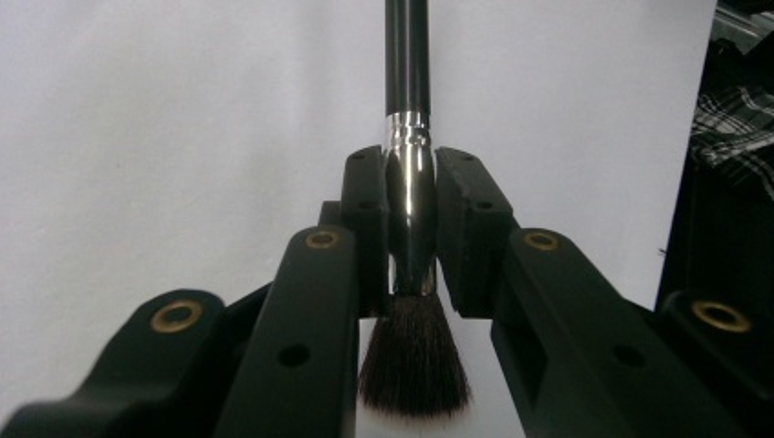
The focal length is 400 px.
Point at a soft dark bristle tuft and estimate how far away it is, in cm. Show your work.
Location: (415, 387)
Endpoints: (367, 355), (457, 355)
Span in pixels = 457 - 367 = 90 px
True span ≈ 2.1 cm
Distance from the camera = focal length * true span / span in pixels = 400 * 2.1 / 90 = 9.3 cm
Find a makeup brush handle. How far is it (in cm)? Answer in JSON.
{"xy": [407, 66], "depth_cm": 10.1}
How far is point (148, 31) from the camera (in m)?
0.166
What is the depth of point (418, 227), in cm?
9.7
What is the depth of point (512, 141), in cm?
17.6
